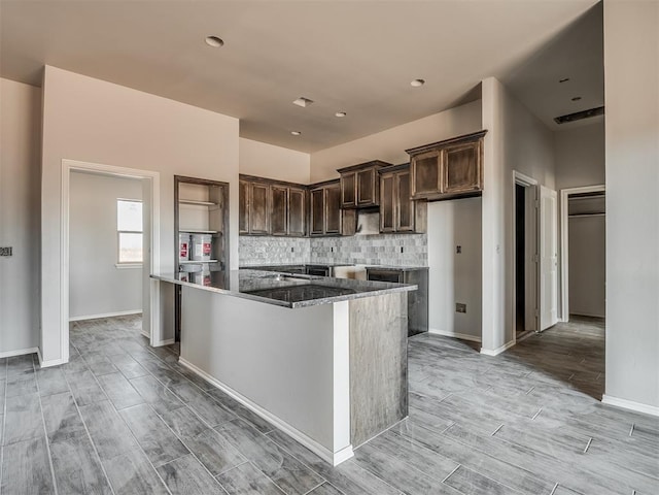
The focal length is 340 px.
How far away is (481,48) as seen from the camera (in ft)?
10.8

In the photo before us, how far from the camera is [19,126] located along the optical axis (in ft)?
12.8

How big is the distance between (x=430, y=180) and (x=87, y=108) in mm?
4051

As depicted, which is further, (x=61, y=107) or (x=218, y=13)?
(x=61, y=107)

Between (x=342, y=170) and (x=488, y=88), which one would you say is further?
(x=342, y=170)

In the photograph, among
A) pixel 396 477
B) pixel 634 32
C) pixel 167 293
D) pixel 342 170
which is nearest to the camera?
pixel 396 477

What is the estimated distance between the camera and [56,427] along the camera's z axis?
7.63 ft

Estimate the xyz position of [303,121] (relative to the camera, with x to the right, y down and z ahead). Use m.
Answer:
(-0.40, -1.91, 5.18)

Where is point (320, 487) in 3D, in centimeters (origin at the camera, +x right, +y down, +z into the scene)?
(-4, 120, 172)

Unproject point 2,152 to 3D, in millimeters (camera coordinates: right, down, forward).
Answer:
(-3639, -1060, 3816)

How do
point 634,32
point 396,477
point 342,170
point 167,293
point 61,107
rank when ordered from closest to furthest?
point 396,477, point 634,32, point 61,107, point 167,293, point 342,170

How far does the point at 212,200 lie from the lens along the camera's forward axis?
5020 millimetres

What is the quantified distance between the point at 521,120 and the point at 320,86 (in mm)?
2720

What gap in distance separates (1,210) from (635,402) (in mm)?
6282

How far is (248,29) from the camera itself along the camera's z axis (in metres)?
2.97

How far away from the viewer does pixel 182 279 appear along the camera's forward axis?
298cm

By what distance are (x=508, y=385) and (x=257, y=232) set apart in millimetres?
4073

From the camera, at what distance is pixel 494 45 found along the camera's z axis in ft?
10.7

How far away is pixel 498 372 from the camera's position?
3.33 m

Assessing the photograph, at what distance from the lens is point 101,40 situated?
3119mm

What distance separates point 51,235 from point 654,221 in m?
5.39

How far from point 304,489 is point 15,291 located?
4.17m

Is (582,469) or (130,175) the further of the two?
(130,175)
